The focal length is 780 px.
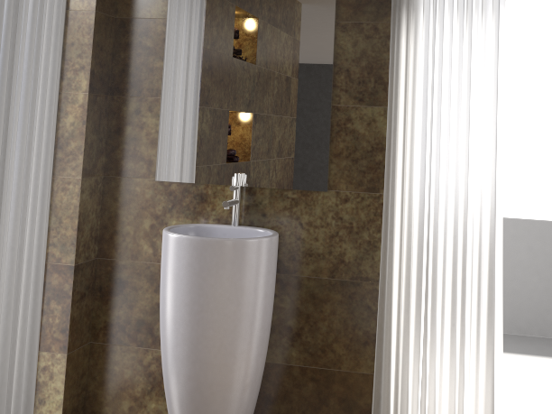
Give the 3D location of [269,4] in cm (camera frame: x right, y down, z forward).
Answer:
(-3, -87, 331)

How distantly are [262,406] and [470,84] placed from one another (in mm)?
1575

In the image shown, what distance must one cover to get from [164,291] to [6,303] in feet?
1.86

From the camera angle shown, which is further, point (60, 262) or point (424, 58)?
point (60, 262)

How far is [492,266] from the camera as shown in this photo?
3.14 metres

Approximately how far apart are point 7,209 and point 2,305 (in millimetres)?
332

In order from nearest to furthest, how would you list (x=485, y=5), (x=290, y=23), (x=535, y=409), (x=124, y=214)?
(x=485, y=5)
(x=290, y=23)
(x=124, y=214)
(x=535, y=409)

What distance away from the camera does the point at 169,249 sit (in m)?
3.09

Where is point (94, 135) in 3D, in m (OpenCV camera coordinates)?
(-0.79, -0.31, 3.43)

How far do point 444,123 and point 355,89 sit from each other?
15.4 inches

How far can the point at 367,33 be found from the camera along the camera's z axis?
3.22 m

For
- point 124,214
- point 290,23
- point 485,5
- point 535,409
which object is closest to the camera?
point 485,5

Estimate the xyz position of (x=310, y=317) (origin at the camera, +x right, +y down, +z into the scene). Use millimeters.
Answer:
(146, 439, 3385)

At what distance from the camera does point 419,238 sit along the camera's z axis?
10.5 ft

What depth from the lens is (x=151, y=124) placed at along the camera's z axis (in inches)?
138

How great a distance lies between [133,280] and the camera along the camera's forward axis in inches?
140

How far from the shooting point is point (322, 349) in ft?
11.1

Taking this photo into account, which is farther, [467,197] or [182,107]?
[182,107]

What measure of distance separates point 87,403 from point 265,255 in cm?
115

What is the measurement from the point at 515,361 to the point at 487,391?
2.00 meters

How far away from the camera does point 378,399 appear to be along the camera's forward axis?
3286 mm

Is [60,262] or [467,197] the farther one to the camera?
[60,262]

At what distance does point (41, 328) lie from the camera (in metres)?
3.46
